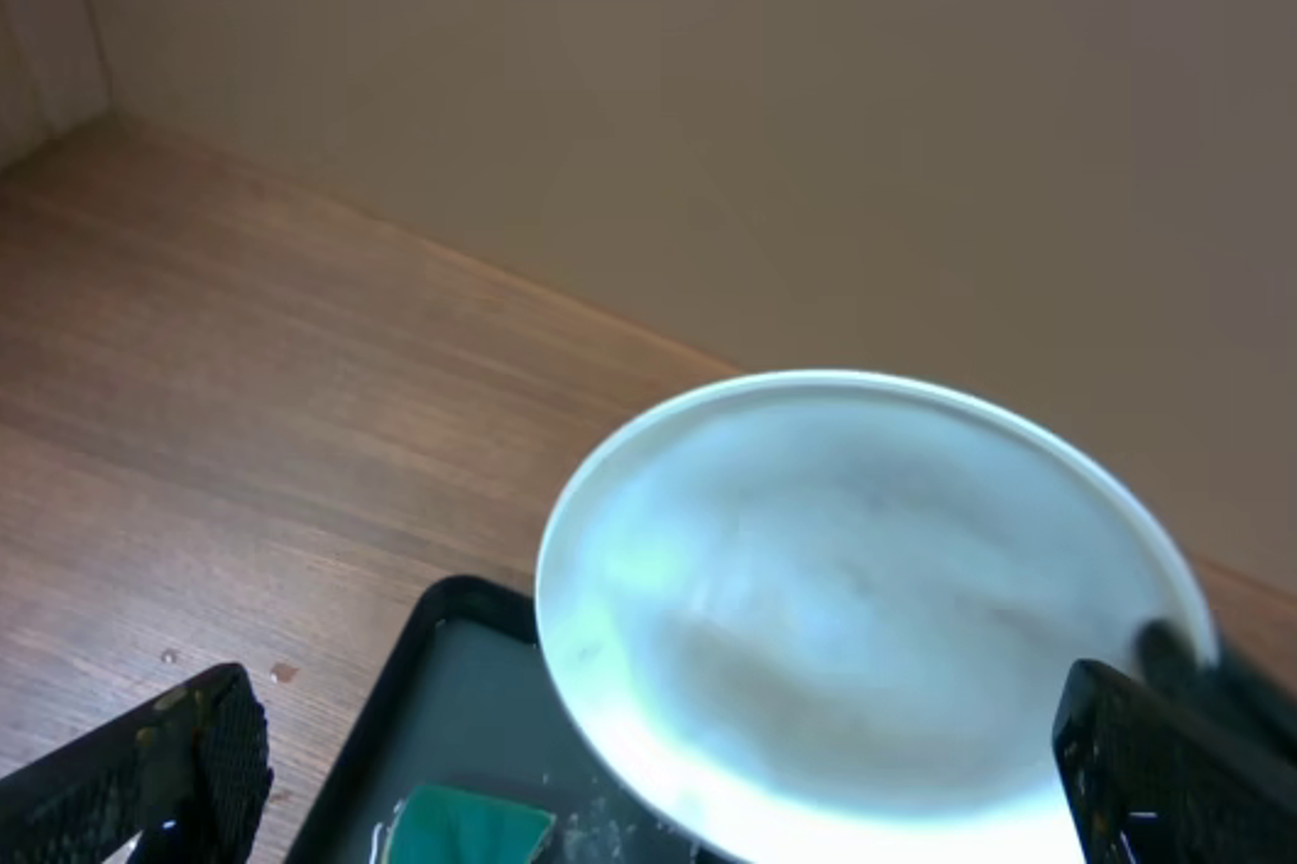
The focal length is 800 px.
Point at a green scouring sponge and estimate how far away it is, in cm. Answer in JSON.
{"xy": [456, 826], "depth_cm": 35.3}
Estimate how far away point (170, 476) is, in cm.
45.3
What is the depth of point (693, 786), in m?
0.234
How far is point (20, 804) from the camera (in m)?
0.063
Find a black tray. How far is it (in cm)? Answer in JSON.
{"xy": [461, 725], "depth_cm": 40.8}
